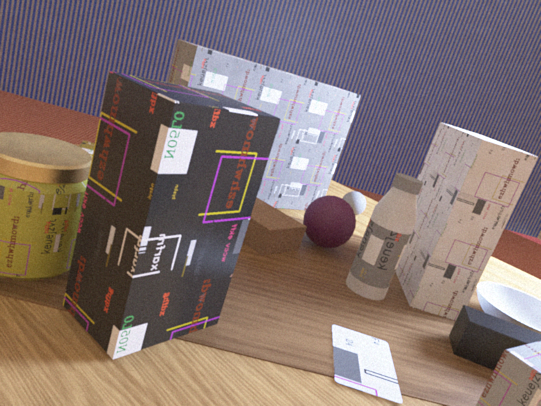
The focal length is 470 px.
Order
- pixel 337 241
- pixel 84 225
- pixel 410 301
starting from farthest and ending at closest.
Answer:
pixel 337 241
pixel 410 301
pixel 84 225

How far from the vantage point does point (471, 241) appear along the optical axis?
508 mm

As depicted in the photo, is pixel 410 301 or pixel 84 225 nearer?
pixel 84 225

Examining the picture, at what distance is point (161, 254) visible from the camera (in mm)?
303

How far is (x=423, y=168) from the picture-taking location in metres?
0.648

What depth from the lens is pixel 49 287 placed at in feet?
1.193

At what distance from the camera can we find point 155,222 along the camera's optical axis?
288mm

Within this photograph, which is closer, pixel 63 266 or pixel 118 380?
pixel 118 380

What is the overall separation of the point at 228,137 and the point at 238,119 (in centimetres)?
1.3

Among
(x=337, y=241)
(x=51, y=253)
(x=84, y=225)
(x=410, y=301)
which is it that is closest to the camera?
(x=84, y=225)

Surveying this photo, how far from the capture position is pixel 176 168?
0.282 metres

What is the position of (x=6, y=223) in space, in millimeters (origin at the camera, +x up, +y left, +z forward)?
(-15, 188, 338)

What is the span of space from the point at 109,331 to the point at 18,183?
0.123 metres

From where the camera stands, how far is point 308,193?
0.759m

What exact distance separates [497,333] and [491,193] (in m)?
0.142

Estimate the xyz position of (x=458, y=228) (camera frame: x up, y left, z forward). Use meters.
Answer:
(-0.027, -0.201, 0.506)

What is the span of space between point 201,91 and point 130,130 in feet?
0.260

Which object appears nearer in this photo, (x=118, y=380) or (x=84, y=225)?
(x=118, y=380)

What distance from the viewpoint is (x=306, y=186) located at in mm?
750

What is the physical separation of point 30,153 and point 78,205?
0.050 metres

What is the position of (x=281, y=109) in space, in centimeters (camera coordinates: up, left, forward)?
(13.0, -1.6, 66.5)

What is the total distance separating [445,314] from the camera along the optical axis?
534 millimetres

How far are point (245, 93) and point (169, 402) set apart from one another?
1.397 ft
